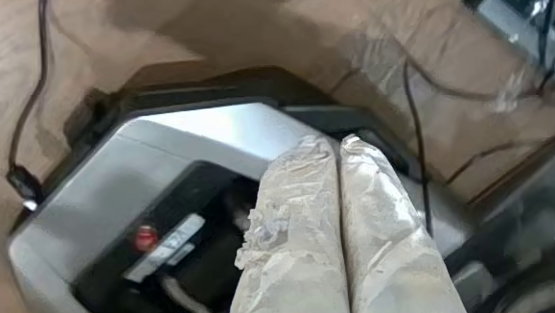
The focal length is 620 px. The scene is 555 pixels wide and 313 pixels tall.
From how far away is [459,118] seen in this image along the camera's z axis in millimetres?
1027

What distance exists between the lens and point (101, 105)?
2.966ft

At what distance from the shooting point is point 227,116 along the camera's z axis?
696 mm

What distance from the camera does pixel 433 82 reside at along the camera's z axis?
38.98 inches

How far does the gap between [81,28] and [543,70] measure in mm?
732

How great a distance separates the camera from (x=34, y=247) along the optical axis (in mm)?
727

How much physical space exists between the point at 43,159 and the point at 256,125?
0.416 metres

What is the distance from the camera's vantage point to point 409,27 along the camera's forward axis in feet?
3.081

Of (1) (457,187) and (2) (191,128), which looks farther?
(1) (457,187)

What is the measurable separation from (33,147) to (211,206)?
352 mm

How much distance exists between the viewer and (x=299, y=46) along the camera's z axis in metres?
0.926

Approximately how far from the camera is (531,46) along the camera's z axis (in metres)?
0.980

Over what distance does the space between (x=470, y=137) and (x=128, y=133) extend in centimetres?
61.6

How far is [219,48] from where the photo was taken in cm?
90.8

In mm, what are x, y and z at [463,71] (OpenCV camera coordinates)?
(295, -134, 991)

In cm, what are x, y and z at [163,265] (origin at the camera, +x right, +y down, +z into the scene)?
(-15.0, 14.2, 78.9)

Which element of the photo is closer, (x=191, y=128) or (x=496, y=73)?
(x=191, y=128)

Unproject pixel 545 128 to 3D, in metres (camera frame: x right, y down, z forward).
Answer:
(0.463, -0.048, 1.066)

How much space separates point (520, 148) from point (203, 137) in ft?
2.090

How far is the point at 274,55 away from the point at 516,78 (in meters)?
0.406
